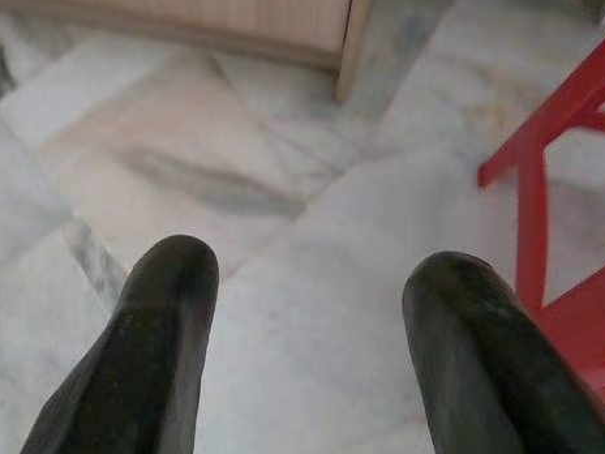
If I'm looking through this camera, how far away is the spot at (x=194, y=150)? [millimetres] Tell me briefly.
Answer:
It's roughly 705 mm from the lens.
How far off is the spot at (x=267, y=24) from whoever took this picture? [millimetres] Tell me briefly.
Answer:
That's 658 mm.
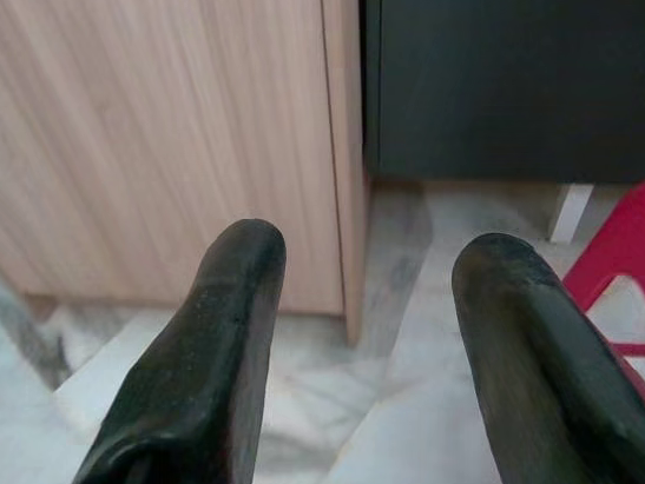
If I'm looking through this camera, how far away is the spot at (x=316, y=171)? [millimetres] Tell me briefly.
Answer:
It's roughly 519 mm from the lens.
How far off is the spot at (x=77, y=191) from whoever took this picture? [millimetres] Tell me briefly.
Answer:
That's 594 mm.
